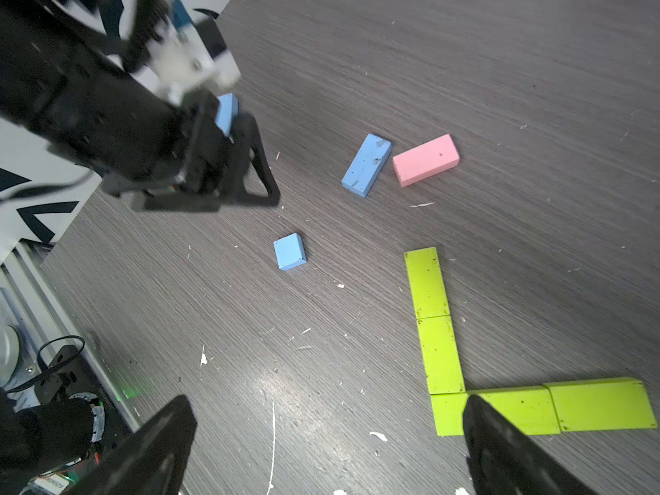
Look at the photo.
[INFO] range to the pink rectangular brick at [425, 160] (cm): 28.3
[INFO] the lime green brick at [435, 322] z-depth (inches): 9.8
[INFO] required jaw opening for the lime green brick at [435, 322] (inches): 1.2
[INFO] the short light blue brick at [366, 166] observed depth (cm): 30.2
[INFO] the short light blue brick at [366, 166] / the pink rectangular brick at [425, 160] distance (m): 0.061
